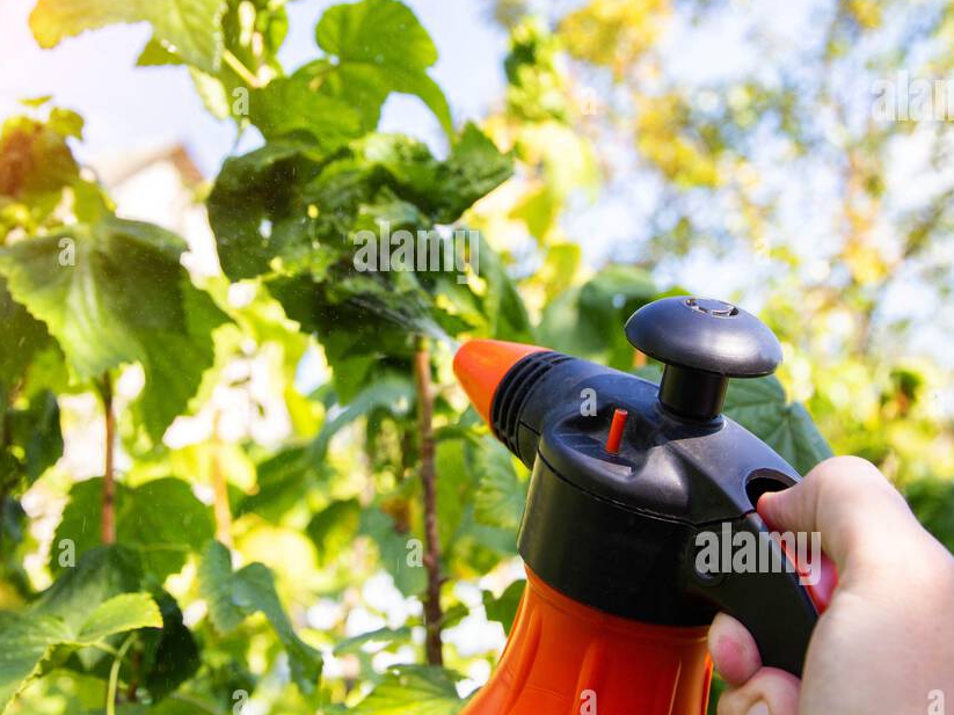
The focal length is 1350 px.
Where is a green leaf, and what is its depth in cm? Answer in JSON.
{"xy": [119, 307], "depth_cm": 56.6}
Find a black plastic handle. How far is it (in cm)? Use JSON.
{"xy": [756, 591], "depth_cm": 35.0}
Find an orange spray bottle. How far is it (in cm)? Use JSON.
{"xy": [635, 540], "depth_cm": 37.1}
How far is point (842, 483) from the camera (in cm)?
34.5
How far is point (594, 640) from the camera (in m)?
0.387
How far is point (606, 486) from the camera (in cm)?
37.2
